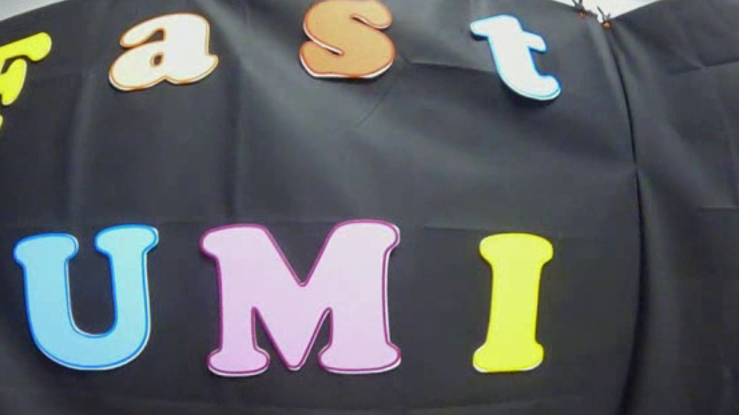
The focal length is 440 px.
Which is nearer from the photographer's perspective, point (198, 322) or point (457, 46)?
point (198, 322)

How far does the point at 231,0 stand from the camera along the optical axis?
36.88 inches

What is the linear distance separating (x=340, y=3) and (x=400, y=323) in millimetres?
876

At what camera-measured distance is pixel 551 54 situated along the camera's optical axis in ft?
3.42

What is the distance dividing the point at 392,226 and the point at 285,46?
20.56 inches

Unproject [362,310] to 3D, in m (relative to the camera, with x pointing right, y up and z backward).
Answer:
(-0.011, -0.226, -0.824)

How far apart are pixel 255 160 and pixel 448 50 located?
1.807ft

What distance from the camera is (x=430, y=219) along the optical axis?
88.6 centimetres

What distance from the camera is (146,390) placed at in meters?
0.72

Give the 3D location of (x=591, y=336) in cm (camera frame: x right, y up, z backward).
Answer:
(53.1, -30.8, -89.3)

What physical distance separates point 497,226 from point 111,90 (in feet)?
3.02

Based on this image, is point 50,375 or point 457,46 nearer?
point 50,375

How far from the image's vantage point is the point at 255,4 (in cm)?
94.1

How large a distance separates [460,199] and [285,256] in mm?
383

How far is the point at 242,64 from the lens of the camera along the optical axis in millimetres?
894

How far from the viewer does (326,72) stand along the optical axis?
0.93 metres

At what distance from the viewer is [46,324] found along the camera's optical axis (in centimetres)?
71.7

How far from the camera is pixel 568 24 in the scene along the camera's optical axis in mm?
1092

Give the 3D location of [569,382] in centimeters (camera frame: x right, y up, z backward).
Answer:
(48.1, -42.5, -86.1)

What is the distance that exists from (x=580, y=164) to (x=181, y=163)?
2.947ft
